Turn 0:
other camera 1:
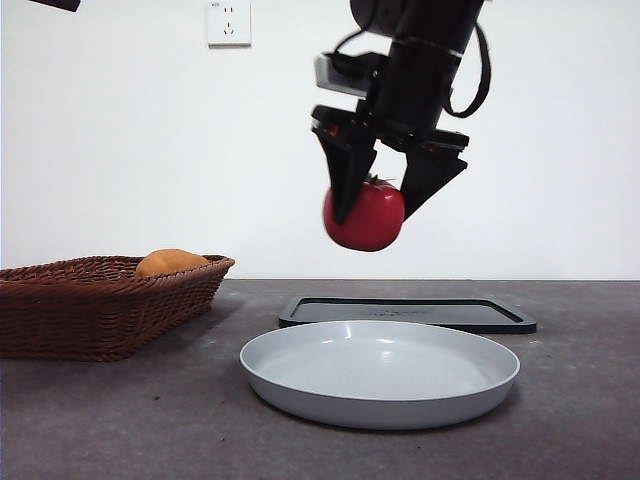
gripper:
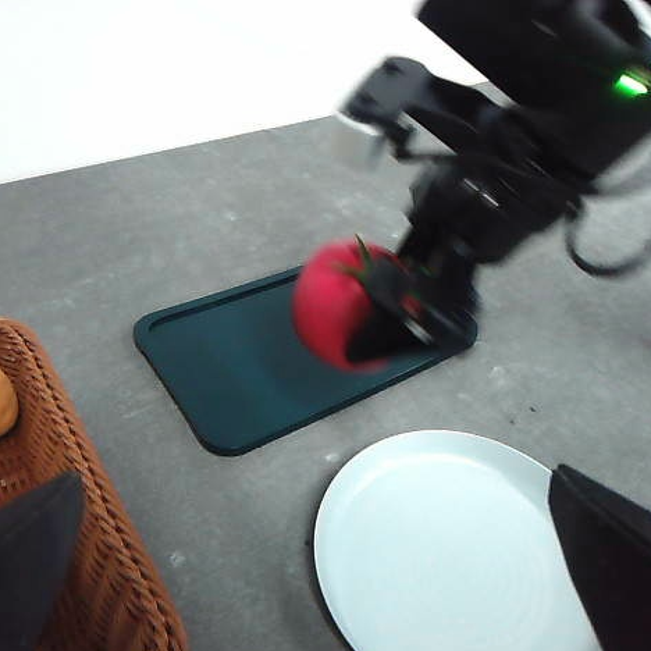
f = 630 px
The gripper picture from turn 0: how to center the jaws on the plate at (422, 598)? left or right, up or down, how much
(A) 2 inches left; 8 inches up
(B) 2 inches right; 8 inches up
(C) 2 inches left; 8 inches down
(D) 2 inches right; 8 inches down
(D)
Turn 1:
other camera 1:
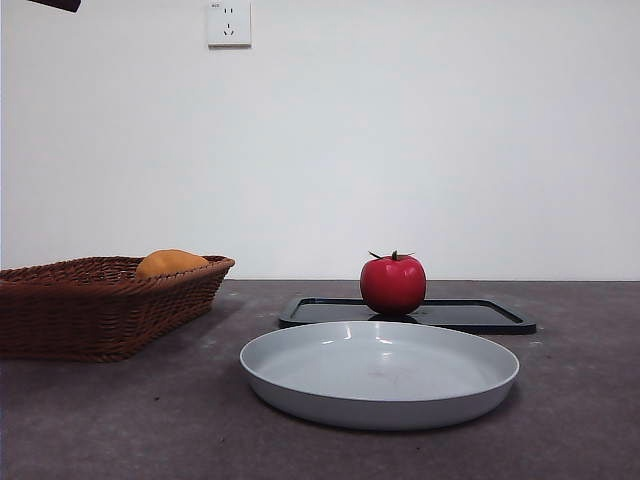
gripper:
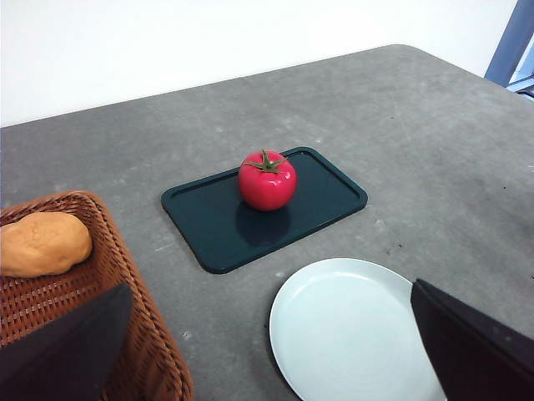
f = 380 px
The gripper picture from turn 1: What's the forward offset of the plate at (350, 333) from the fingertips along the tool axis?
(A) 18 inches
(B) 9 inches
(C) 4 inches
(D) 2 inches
(B)
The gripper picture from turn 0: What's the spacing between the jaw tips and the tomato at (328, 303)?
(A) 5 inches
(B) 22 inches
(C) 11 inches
(C)
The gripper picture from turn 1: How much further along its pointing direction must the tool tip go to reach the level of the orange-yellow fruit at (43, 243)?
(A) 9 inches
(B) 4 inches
(A)
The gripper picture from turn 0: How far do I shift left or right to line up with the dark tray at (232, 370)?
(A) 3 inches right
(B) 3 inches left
(B)
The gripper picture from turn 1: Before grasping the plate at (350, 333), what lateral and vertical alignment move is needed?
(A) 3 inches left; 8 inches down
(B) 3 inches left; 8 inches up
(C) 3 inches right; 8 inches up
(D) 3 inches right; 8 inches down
(D)
